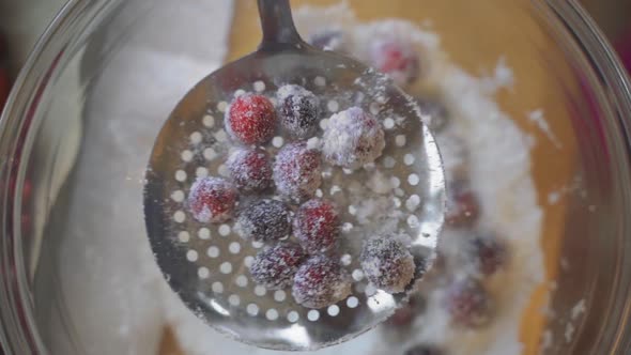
The true width of the dark purple cranberry @ (321,282) is 1.6 cm.
Between the sugar-coated cranberry @ (352,139) and the dark purple cranberry @ (321,282), the distance is 4.5 cm.
The breadth of the sugar-coated cranberry @ (352,139) is about 1.8 cm.
